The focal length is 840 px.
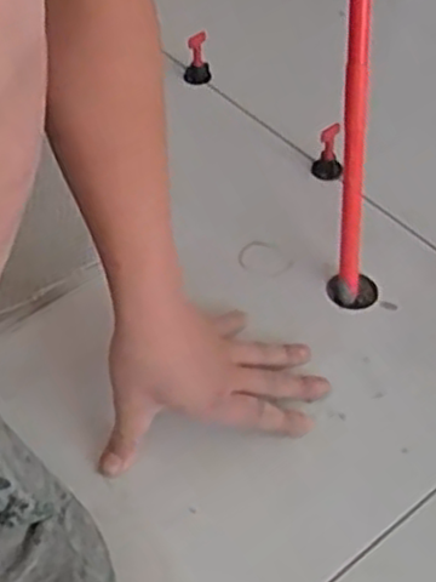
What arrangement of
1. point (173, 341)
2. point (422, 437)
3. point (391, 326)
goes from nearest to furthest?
1. point (173, 341)
2. point (422, 437)
3. point (391, 326)

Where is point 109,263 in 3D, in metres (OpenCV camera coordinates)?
(-0.068, -0.017, 0.526)

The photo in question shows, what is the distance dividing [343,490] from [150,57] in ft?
1.030

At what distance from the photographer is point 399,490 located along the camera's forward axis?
1.876ft

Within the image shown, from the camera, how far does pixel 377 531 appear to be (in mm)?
557

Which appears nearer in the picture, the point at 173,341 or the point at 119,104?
the point at 119,104

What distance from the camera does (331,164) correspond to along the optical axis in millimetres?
778

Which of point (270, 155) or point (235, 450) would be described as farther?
point (270, 155)

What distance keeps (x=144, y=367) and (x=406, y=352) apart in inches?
8.42

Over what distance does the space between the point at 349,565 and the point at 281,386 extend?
0.128 meters

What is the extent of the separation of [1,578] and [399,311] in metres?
0.352

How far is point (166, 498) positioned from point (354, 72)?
33.1 cm

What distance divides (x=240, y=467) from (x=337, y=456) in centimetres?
6.8

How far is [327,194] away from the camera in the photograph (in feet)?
2.562

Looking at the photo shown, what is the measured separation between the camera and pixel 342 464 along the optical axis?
23.16 inches

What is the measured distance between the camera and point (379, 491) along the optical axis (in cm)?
57.3

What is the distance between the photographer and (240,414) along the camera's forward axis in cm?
58.0

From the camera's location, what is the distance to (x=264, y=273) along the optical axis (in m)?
0.716

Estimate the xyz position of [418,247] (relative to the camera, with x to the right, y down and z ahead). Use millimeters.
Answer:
(174, -37, 720)

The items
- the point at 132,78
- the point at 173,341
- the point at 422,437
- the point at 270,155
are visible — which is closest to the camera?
the point at 132,78

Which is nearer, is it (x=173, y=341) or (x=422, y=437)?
(x=173, y=341)

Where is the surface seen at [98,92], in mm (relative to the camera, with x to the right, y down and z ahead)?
(-68, -112, 468)

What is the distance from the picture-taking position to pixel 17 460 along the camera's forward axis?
53.1 centimetres
